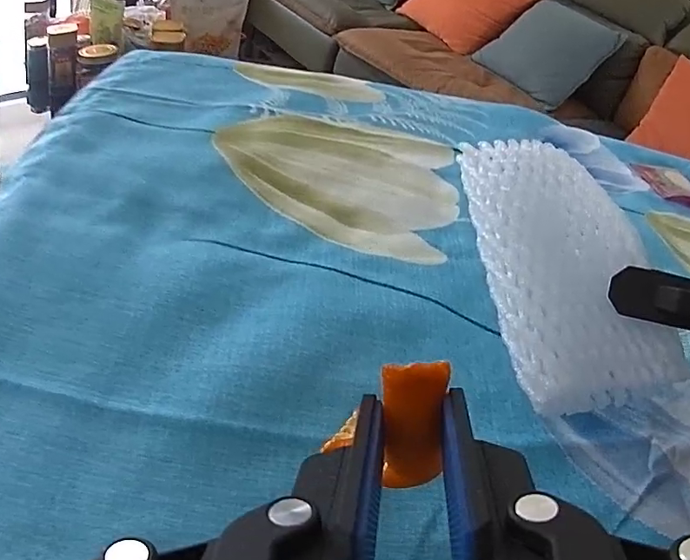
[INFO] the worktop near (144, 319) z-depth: 0.203 meters
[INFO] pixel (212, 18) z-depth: 0.991 meters
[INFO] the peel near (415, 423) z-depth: 0.117 meters
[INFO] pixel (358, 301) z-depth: 0.237 meters
